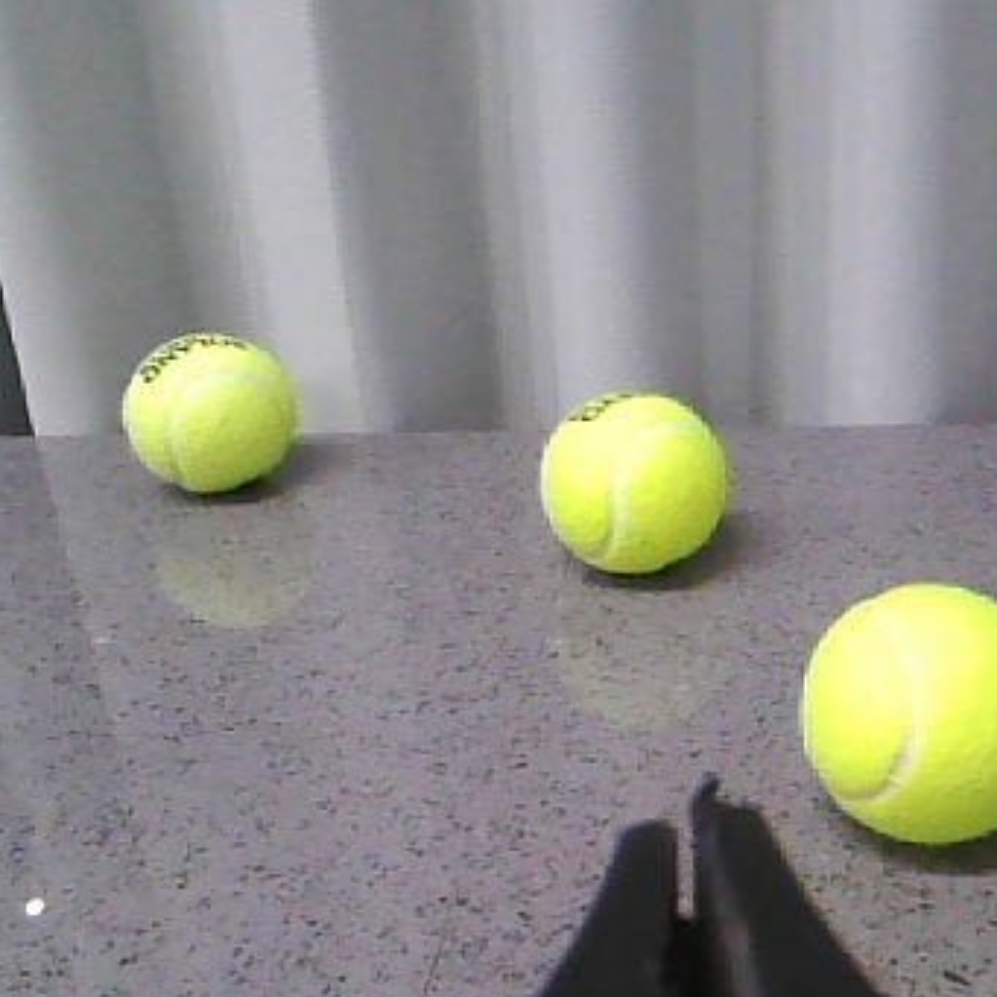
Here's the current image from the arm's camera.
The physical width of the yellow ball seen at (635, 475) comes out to 0.068 metres.
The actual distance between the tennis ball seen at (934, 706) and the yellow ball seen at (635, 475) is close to 0.180 metres.
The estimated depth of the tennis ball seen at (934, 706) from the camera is 0.351 metres.
